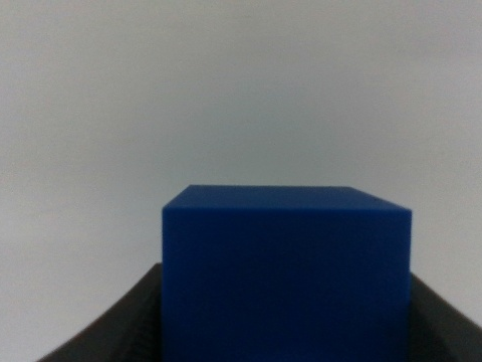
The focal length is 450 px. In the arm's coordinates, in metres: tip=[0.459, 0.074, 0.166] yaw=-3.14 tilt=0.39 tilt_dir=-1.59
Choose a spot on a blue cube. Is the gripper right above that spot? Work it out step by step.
Blue cube: at (287, 272)
Where the gripper would land: (276, 301)
Error right in the image ~ 0.002 m
Error up in the image ~ 0.008 m
Image right, in the arm's axes = (cos(yaw), sin(yaw)) = (cos(-3.14), sin(-3.14)) = (-1.000, -0.002)
Image up, in the arm's axes = (-sin(yaw), cos(yaw)) = (0.002, -1.000)
Move = error right * image right + error up * image up = 0.002 * (-1.000, -0.002) + 0.008 * (0.002, -1.000) = (-0.002, -0.008) m
Target = tip + move = (0.459, 0.074) + (-0.002, -0.008) = (0.457, 0.066) m
Distance to move = sqrt((-0.002)**2 + (-0.008)**2) = 0.008 m
Lined up (within 0.02 m)? 0.008 < 0.02, so yes
